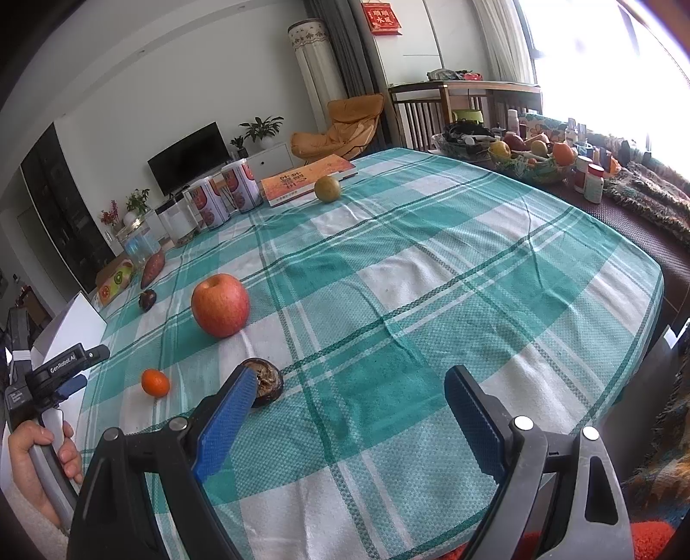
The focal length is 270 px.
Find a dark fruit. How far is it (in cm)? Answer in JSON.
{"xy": [267, 381], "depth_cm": 19.1}
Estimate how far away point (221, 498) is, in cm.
13.9
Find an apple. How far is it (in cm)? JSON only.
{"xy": [220, 305], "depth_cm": 24.5}
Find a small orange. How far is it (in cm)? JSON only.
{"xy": [155, 383], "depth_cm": 21.2}
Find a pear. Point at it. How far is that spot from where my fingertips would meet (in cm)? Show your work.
Where the fingertips would meet: at (351, 369), depth ~ 12.9 cm
Pear: at (327, 188), depth ~ 44.2 cm
Ahead = object depth - fingertip depth = 44.2 - 12.9 = 31.3 cm
Right of the fingertips ~ -3.9 cm
Down from the fingertips ~ -22.8 cm
Total distance = sqrt(ahead**2 + right**2 + down**2) = sqrt(31.3**2 + (-3.9)**2 + (-22.8)**2) = 38.9 cm
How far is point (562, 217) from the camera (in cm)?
26.9
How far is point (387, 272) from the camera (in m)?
0.279
